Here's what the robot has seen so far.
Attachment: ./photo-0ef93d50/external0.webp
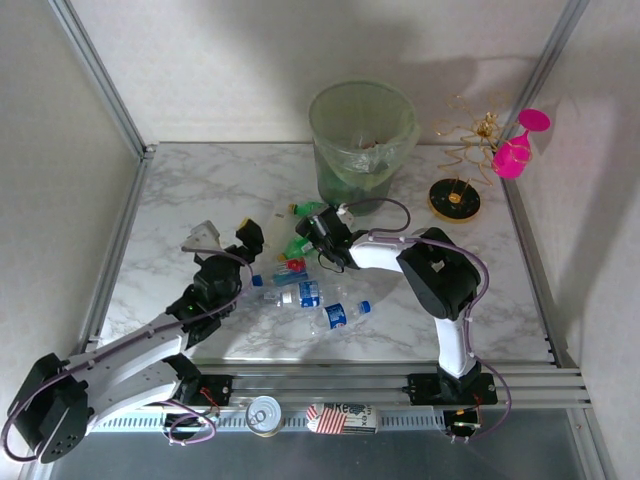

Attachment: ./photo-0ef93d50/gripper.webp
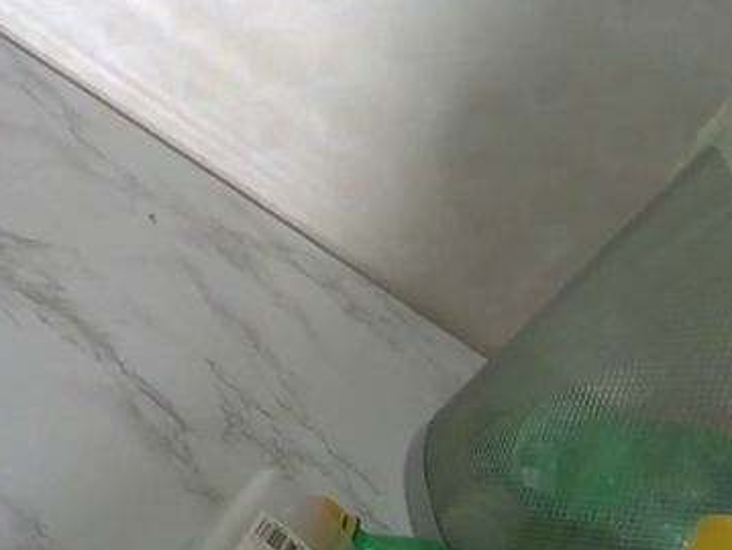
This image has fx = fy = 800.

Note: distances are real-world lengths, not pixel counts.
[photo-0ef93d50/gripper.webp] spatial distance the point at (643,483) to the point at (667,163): 28.2 cm
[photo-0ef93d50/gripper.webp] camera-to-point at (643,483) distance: 36.0 cm
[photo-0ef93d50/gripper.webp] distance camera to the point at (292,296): 53.4 cm
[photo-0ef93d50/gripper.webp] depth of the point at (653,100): 54.7 cm
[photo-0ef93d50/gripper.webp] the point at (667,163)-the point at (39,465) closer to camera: the point at (39,465)
